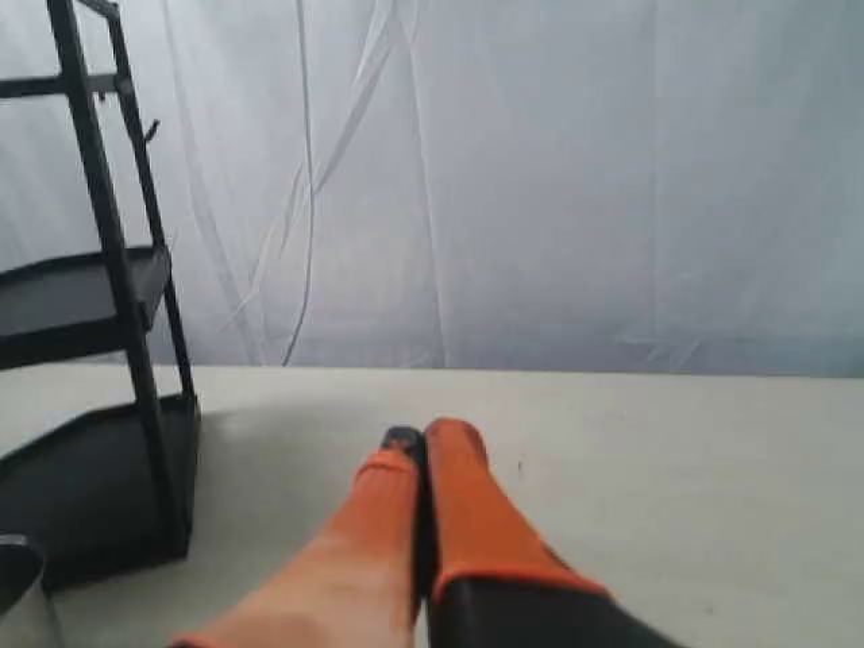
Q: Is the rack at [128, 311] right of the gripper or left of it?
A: left
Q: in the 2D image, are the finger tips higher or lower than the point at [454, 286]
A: lower
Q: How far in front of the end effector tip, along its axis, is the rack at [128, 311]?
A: about 29.7 cm
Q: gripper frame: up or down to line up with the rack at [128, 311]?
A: down
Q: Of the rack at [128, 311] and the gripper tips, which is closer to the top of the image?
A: the rack at [128, 311]
